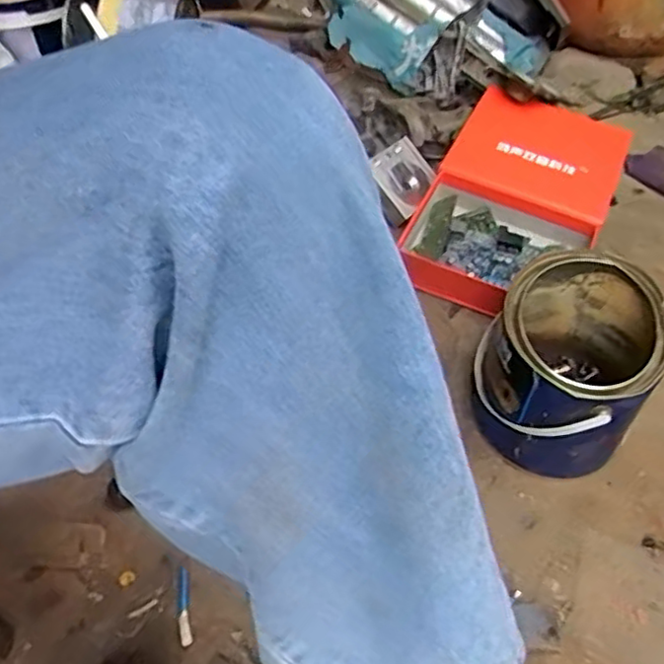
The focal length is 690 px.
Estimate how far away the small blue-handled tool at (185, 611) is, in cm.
56.6
